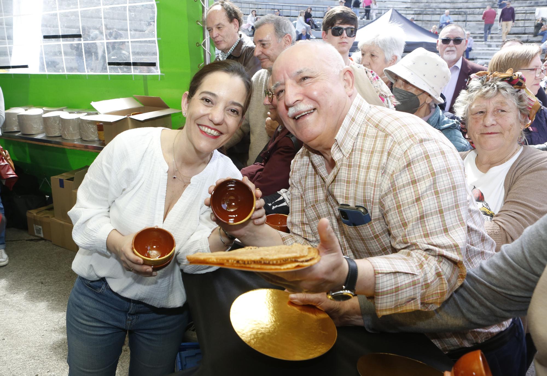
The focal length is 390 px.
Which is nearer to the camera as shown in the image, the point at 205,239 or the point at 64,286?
the point at 205,239

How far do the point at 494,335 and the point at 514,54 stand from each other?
8.85 ft

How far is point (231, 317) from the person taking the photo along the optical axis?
1140mm

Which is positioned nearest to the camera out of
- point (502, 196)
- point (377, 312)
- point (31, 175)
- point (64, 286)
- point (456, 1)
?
point (377, 312)

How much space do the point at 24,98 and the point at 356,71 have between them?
4.96m

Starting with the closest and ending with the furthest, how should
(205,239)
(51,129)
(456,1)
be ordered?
(205,239) → (51,129) → (456,1)

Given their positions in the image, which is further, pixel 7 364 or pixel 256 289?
pixel 7 364

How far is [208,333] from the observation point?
115cm

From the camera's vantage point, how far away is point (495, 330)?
1.25m

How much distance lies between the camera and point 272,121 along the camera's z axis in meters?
2.82

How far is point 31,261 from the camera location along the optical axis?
3863mm

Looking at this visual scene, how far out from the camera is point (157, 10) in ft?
12.8

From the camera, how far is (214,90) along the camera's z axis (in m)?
1.53

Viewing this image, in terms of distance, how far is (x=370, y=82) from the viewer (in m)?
2.48

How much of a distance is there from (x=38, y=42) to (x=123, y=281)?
4753mm

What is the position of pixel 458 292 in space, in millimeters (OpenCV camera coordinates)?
(570, 321, 1187)

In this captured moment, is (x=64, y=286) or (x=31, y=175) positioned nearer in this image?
(x=64, y=286)

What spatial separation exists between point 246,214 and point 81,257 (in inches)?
29.8

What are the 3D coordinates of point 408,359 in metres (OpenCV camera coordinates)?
(0.34, 0.42, 0.96)

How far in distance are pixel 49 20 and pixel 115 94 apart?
138 centimetres

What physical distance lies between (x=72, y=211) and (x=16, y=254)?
3144 mm

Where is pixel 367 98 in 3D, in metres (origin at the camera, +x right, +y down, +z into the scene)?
(0.59, -0.56, 2.44)

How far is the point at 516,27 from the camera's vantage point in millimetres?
17953
